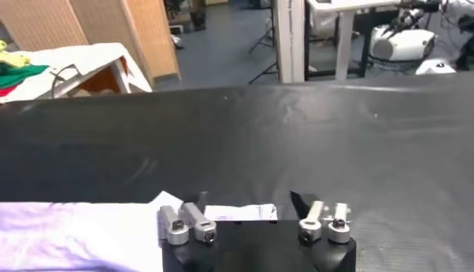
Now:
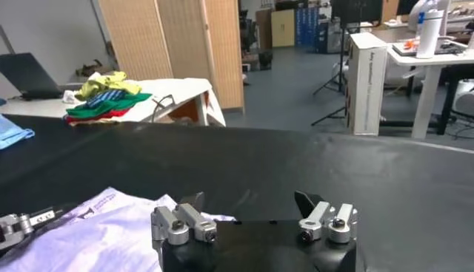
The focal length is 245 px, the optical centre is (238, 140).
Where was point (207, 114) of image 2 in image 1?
[129, 84]
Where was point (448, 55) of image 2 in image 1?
[357, 0]
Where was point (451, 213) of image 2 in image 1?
[340, 147]
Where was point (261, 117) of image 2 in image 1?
[198, 81]
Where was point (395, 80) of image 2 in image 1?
[320, 30]
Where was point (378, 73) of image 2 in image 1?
[297, 21]
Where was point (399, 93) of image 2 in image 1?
[327, 44]
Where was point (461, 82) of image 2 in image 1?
[375, 28]
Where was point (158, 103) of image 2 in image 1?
[56, 75]
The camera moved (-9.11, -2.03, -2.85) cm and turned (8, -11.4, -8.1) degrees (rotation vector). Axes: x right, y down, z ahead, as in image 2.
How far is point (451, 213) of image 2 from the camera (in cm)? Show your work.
Same point in image 1: (340, 147)
Lens distortion: small
Corrected for the turn = (340, 147) rotated by (-8, 11.4, 8.1) degrees = (401, 205)
Shift in x = 401 − 451 = -50 px
Pixels from centre = 401 − 238 = 163 px
Depth = (focal length × move right − pixels from centre × move ahead) ÷ shift = (245 × (-9.11) − 163 × (-2.85)) ÷ (-50) = (-2231.95 − (-464.55)) ÷ (-50) = -1767.4 ÷ (-50) = 35.3 cm
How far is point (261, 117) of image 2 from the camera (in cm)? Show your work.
Same point in image 1: (198, 81)
Lens distortion: small
Corrected for the turn = (198, 81) rotated by (-8, 11.4, 8.1) degrees = (253, 115)
Shift in x = 253 − 261 = -8 px, too small to triangulate
Depth ≈ 285.5 cm
